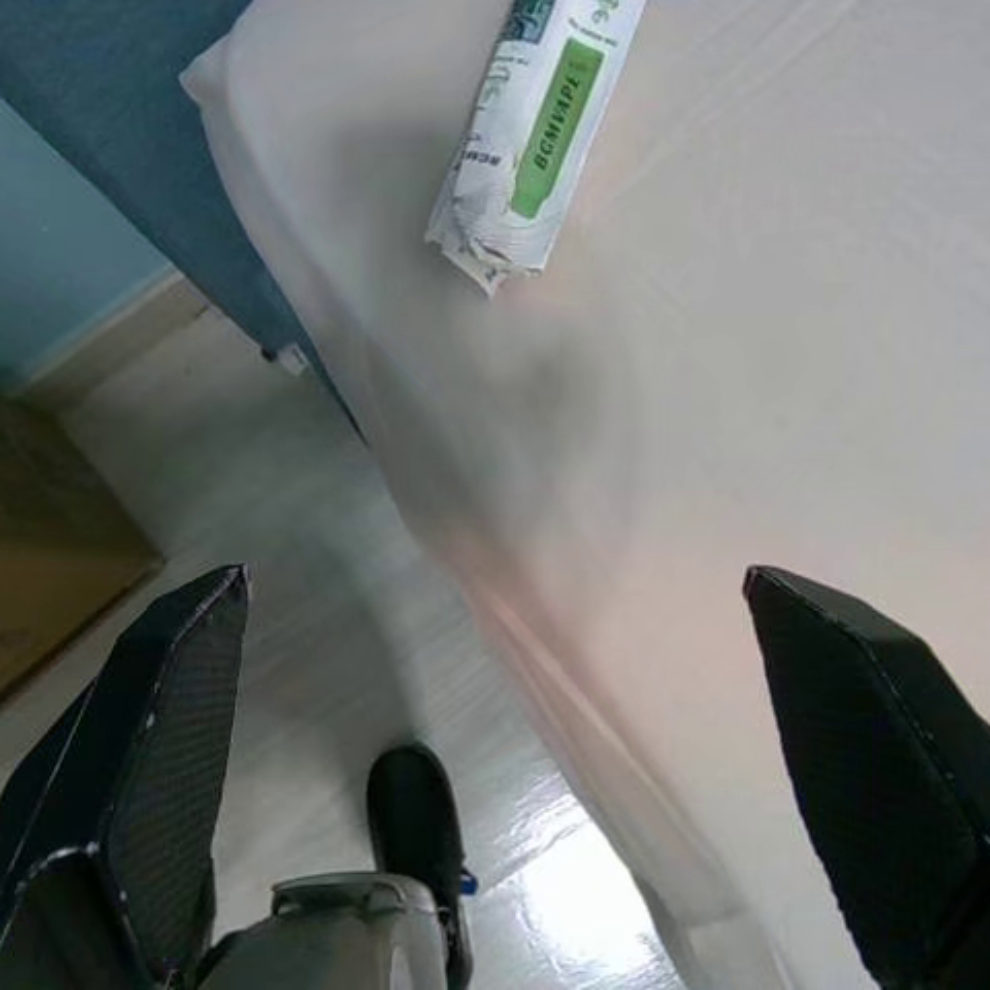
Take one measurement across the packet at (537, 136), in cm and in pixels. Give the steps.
True span ~ 4.6 cm
Edges: (471, 111), (587, 155)
Span in pixels = sqrt((587 - 471)**2 + (155 - 111)**2) = 124 px
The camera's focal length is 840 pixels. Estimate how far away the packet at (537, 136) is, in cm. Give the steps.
Depth = focal length * true span / span in pixels = 840 * 4.6 / 124 = 31.2 cm
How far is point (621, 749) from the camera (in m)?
0.266
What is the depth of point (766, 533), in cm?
25.9
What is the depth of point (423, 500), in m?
0.325
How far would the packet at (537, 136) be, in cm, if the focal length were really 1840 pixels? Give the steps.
Depth = focal length * true span / span in pixels = 1840 * 4.6 / 124 = 68.3 cm
